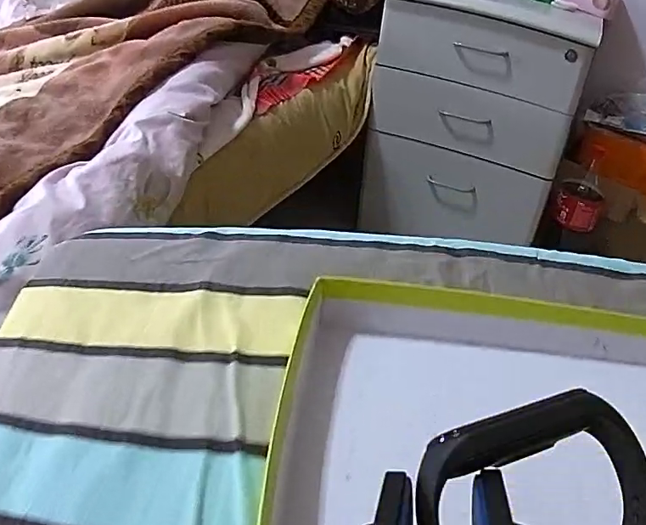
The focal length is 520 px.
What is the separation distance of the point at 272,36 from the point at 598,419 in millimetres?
908

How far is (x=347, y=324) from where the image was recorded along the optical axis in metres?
0.271

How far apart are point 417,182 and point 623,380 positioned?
841mm

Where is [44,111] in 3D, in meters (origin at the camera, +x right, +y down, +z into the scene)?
(-0.432, -0.241, 0.696)

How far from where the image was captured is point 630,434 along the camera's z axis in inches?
4.49

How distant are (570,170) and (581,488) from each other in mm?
991

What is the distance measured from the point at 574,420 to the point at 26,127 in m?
0.777

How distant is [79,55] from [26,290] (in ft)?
2.583

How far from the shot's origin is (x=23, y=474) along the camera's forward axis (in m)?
0.203

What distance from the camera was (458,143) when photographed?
0.970 m

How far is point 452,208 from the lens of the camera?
105.3 cm

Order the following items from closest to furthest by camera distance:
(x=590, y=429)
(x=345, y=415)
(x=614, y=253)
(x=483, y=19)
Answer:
1. (x=590, y=429)
2. (x=345, y=415)
3. (x=483, y=19)
4. (x=614, y=253)

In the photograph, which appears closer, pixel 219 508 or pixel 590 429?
pixel 590 429

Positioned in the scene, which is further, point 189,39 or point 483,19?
point 483,19

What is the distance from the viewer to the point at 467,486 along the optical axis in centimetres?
20.2

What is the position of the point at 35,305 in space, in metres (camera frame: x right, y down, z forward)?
(-0.183, 0.018, 0.292)

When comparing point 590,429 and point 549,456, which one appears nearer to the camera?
point 590,429

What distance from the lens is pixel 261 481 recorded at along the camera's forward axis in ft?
0.674

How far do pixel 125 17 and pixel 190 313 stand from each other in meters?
1.049

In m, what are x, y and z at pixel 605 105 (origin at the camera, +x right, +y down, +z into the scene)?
(0.668, -0.417, 1.120)

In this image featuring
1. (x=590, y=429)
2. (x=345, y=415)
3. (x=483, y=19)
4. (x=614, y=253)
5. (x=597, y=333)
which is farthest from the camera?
(x=614, y=253)

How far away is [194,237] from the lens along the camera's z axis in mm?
341

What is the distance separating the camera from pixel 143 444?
0.219 m
